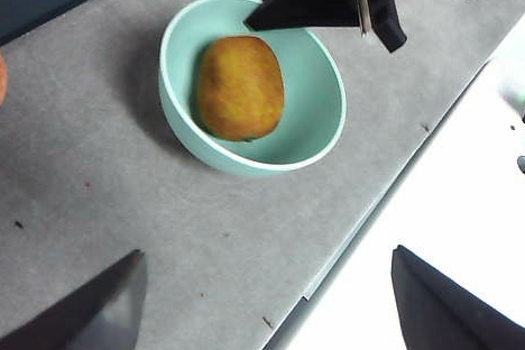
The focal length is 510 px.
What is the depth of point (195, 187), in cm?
33.7
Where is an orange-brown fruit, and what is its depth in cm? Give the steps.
Position in the image: (239, 85)
Opposite edges: (238, 35), (238, 140)
Span in pixels = 140 − 35 = 105 px
Real span ≈ 7.0 cm
Distance = focal length × real span ÷ span in pixels = 510 × 7.0 ÷ 105 = 34.0 cm
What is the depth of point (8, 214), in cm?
28.8
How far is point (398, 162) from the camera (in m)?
0.413
